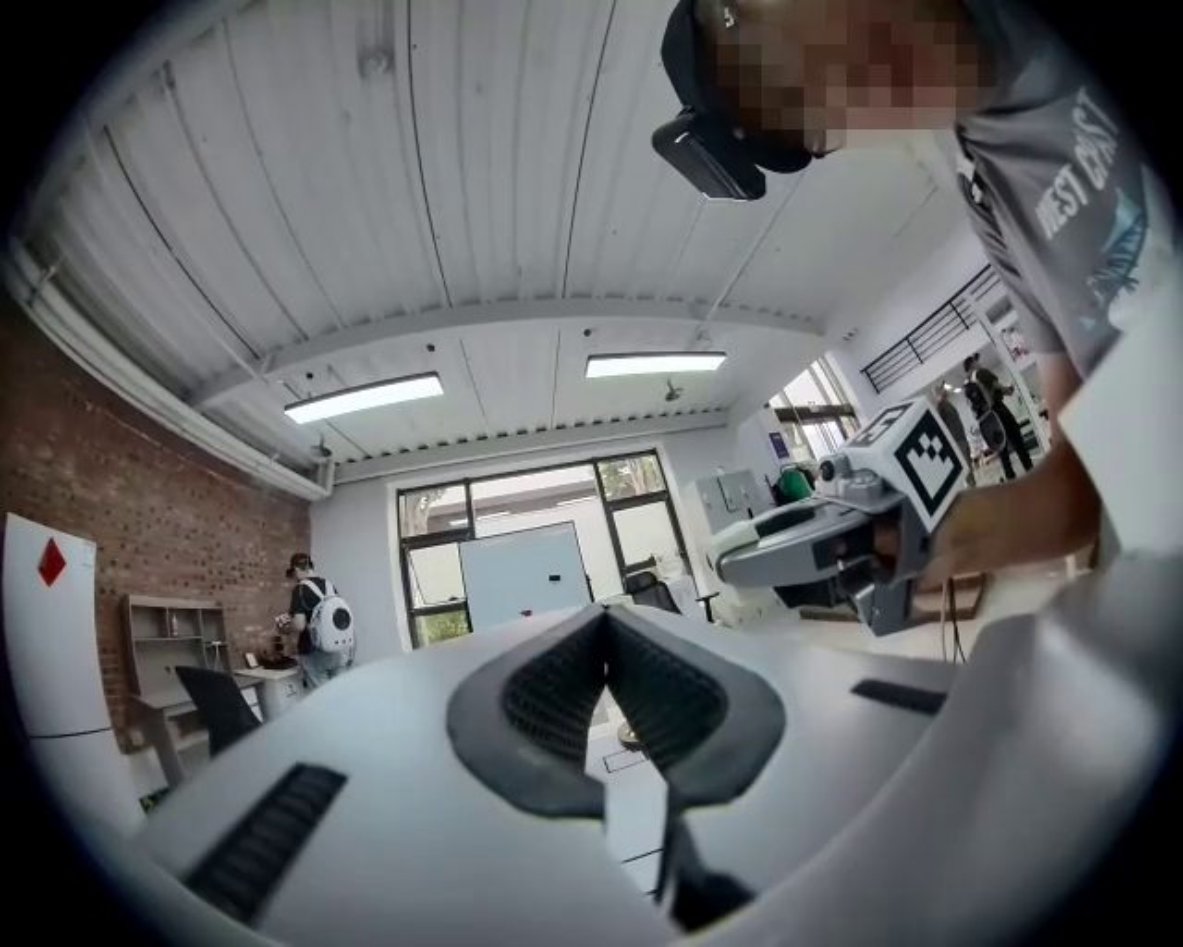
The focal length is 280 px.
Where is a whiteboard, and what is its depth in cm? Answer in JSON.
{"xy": [524, 574], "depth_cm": 261.6}
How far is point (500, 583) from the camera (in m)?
2.53
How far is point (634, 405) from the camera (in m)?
3.35
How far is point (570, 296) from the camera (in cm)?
168.0
